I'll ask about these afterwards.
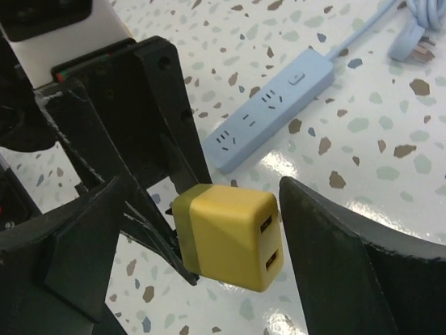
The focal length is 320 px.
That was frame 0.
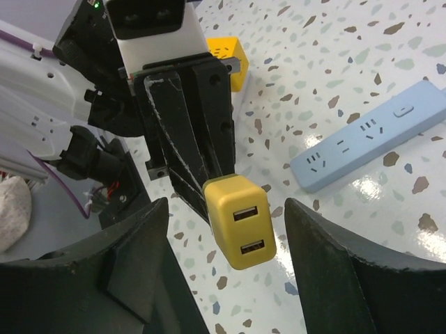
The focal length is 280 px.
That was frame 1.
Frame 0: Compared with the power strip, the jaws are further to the left in the image.
